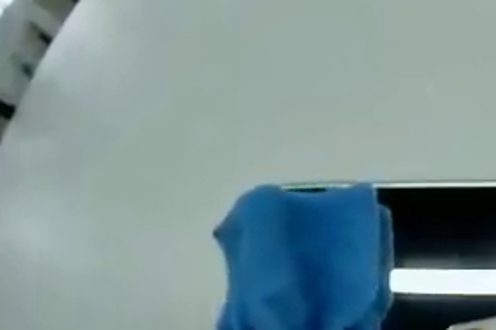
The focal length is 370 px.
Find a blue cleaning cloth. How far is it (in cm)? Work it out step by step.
Location: (308, 254)
Edge pixels: (228, 280), (387, 280)
Size in the image = 387 - 228 = 159 px
Real size ≈ 5.3 cm
Distance from the camera = focal length * real size / size in the image = 370 * 5.3 / 159 = 12.3 cm
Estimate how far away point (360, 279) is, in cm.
11.6
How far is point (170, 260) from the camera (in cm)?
19.7
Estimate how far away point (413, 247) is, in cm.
13.0
